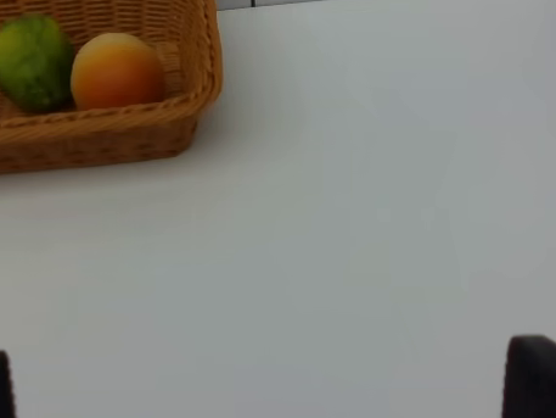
Query: What is the distance between the camera and the spot at pixel x=333, y=15 (m)?
Result: 0.672
Query: Where along the depth axis is the spot at pixel x=17, y=144, counting from the camera (m)?
Result: 0.485
Query: Guess how far the spot at pixel x=128, y=395 is from the lens. Report lengths in m.
Result: 0.420
Query: Is the spot at pixel x=66, y=283 out past 0.3 m from the camera? Yes or no?
Result: yes
Query: I'm trying to tell which is farther from the camera, the spot at pixel x=498, y=15 or the spot at pixel x=297, y=222.
Result: spot at pixel x=498, y=15
